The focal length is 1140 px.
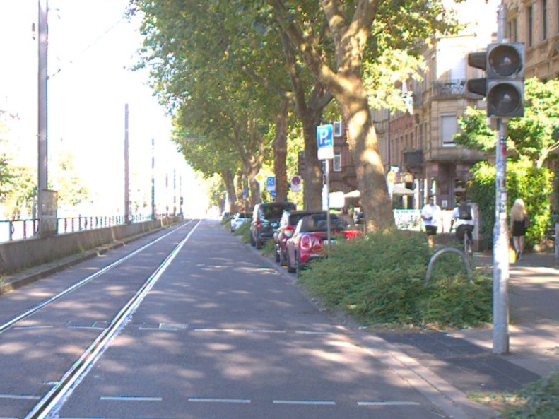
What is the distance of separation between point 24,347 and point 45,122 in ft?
63.3

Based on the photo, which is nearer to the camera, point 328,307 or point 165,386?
point 165,386

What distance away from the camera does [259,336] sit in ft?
43.2

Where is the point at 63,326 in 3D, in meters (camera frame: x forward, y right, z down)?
(13.97, -2.66, 1.37)

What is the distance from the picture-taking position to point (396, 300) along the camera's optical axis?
15415mm

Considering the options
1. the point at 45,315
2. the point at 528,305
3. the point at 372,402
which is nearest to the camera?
the point at 372,402

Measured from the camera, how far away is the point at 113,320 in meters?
15.4

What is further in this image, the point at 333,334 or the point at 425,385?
the point at 333,334

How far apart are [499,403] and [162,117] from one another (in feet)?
223

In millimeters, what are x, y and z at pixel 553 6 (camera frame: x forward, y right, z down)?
(51002, 12046, -8552)

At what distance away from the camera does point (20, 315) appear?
51.5 feet

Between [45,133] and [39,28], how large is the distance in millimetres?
2684

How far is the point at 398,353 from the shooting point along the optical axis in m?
11.7

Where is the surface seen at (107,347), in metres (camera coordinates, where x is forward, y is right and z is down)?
(11.92, -1.81, 1.39)

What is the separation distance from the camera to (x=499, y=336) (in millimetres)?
12199

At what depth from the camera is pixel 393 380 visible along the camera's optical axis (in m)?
9.83

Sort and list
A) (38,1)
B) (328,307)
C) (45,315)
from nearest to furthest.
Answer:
(45,315) → (328,307) → (38,1)

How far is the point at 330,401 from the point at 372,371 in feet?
6.21

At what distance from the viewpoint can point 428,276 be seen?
15.5m

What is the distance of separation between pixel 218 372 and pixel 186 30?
35898 millimetres

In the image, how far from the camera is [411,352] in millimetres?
11725

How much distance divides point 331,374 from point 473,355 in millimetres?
1810
